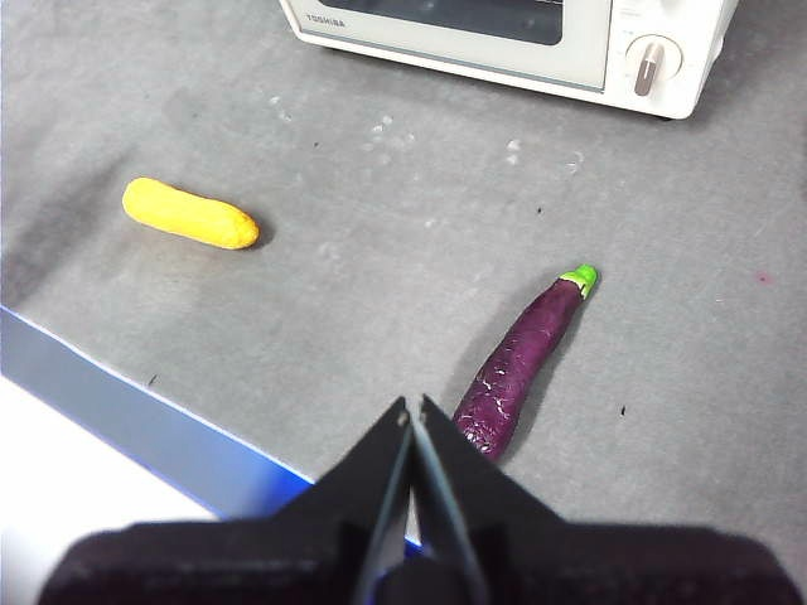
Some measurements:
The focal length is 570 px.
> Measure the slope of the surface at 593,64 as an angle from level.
89 degrees
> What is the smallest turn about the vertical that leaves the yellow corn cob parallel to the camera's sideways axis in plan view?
25 degrees
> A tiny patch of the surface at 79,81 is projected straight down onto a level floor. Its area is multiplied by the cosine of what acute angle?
0 degrees
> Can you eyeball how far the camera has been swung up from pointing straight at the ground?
28 degrees
